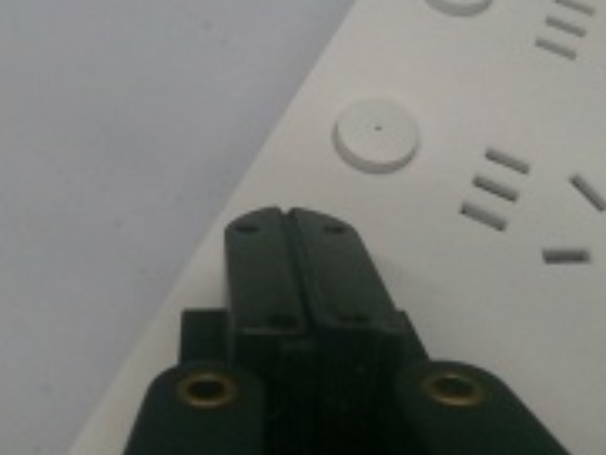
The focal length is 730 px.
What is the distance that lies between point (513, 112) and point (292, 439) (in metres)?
0.087

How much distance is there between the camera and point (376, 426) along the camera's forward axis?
0.078 meters

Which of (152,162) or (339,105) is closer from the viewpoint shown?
(339,105)

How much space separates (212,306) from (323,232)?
1.9cm

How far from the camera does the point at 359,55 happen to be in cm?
14.6

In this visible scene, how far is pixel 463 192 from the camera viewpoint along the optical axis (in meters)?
0.131

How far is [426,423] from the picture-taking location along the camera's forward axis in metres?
0.069

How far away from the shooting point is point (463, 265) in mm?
124

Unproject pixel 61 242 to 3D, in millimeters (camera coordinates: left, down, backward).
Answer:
(52, 3, -150)

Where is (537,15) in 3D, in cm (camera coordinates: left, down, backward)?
(-4.7, -4.3, -15.5)

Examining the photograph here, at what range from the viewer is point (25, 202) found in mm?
153

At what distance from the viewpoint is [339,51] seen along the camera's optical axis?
14.6 centimetres

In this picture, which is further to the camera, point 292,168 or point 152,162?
point 152,162

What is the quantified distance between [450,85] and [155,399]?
0.313 feet

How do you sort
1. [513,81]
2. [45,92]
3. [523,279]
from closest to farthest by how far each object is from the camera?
[523,279] < [513,81] < [45,92]

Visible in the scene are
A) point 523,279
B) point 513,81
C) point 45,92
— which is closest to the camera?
point 523,279

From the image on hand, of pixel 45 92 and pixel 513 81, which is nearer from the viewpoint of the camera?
pixel 513 81

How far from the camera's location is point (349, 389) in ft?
0.258

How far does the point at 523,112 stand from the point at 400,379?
82 millimetres

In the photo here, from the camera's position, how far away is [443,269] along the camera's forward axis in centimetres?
12.3

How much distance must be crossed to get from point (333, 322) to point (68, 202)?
95 millimetres

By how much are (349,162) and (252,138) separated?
4.3 cm

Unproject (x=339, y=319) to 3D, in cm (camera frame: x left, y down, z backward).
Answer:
(-0.4, 1.0, -7.9)
